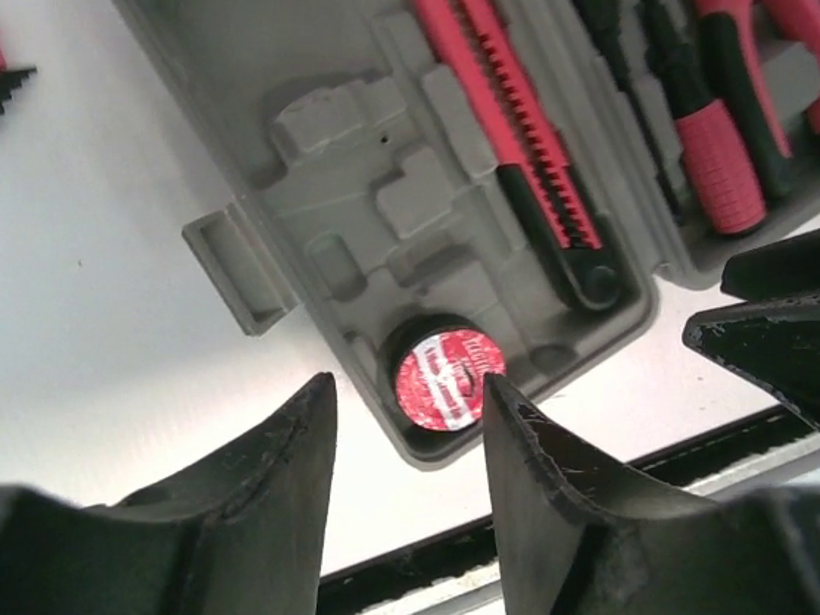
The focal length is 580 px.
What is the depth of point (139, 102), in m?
0.196
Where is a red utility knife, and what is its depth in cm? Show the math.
Pixel: (538, 178)
Edges: (490, 143), (544, 116)
Size in the image = √((544 - 490)² + (143 - 116)²) = 60 px
Real size ≈ 2.3 cm
Distance from the camera = focal length · real size / size in the image = 580 · 2.3 / 60 = 22.2 cm
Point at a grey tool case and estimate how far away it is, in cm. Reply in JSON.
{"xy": [371, 218], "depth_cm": 20.9}
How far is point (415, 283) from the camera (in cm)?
21.9
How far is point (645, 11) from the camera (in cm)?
22.0
